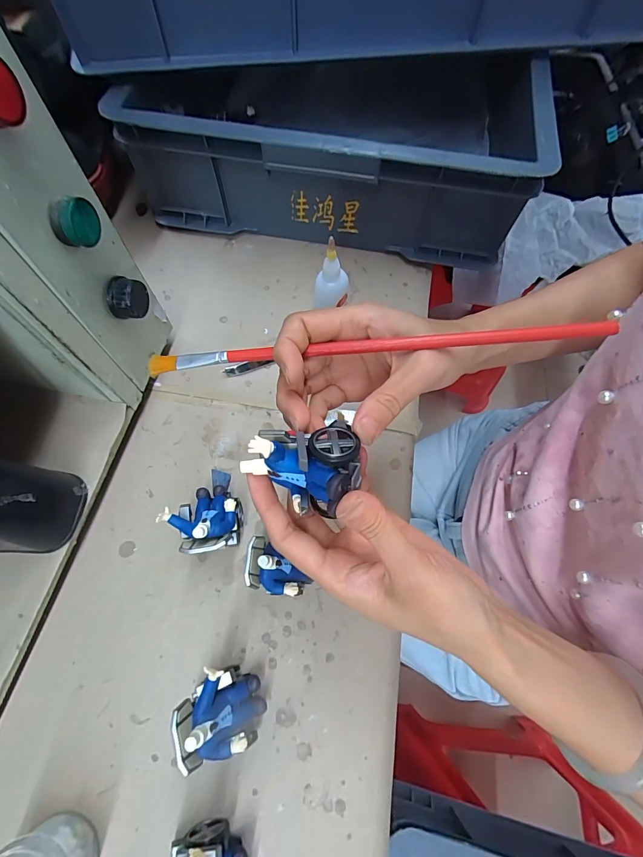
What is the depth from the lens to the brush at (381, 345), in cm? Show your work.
Edges: (147, 369), (618, 326)
Actual size parallel to the image plane ≈ 27.0 cm
Size in the image = √((618 - 147)² + (369 - 326)²) = 473 px
Focal length ≈ 380 px
Depth = focal length × actual size / size in the image = 380 × 27.0 / 473 = 21.7 cm
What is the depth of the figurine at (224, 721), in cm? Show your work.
Edges: (255, 674), (183, 775)
Actual size parallel to the image plane ≈ 8.1 cm
Size in the image = √((255 - 183)² + (775 - 674)²) = 124 px
Depth = focal length × actual size / size in the image = 380 × 8.1 / 124 = 24.8 cm
